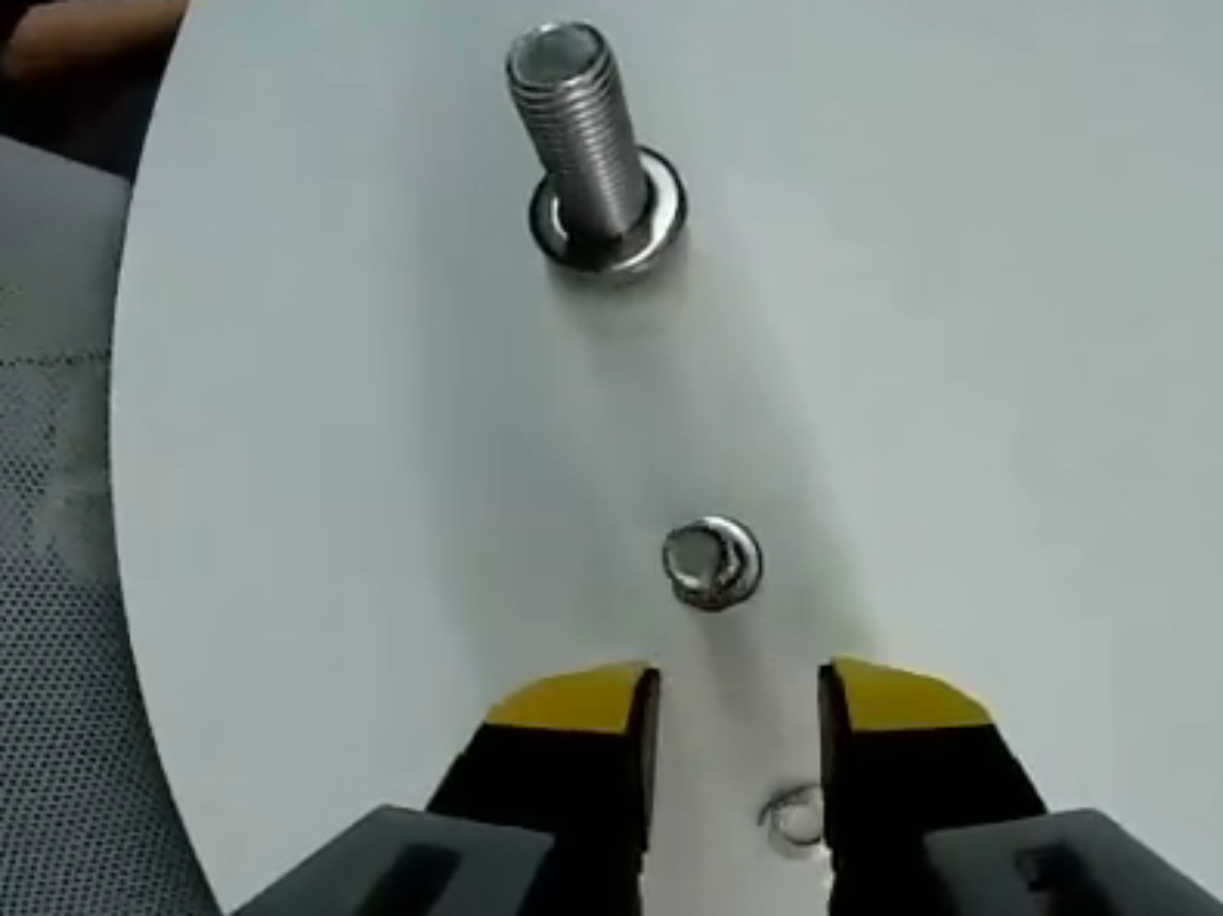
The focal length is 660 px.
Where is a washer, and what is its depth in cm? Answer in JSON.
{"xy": [713, 561], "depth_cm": 13.8}
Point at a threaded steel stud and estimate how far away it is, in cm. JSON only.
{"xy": [574, 122], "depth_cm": 11.1}
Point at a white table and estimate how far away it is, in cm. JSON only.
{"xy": [1137, 258], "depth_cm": 15.8}
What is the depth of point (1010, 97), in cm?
17.6
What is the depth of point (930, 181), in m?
0.167
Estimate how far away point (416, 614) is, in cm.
14.1
